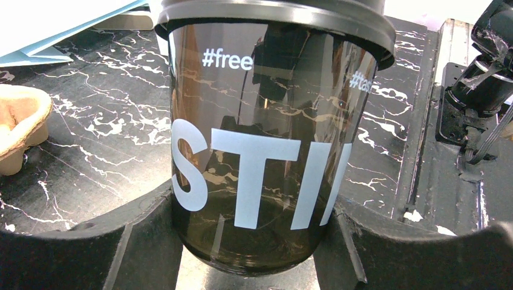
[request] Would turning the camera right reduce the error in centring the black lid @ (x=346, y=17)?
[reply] Yes
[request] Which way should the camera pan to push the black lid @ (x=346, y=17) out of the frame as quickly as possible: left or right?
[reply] Left
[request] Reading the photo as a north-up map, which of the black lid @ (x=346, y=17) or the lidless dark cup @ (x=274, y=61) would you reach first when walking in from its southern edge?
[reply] The lidless dark cup
